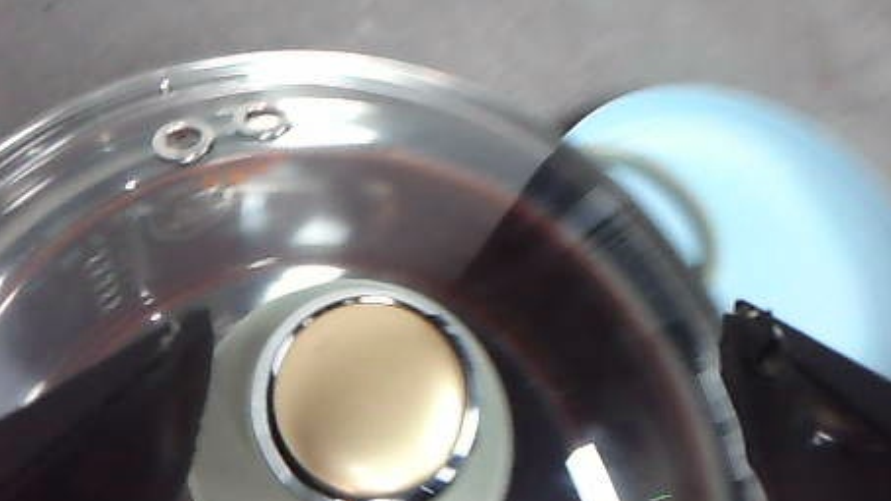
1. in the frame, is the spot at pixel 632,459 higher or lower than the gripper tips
The spot at pixel 632,459 is lower in the frame.
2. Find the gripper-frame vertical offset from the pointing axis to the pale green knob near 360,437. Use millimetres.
It's 42 millimetres down in the gripper's frame.
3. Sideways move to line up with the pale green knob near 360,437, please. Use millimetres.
I'd say 22 millimetres to the left.
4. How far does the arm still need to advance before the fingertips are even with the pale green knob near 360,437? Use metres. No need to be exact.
Still 0.03 metres.
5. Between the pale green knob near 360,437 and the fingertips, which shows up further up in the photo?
In the photo, the fingertips appear further up.
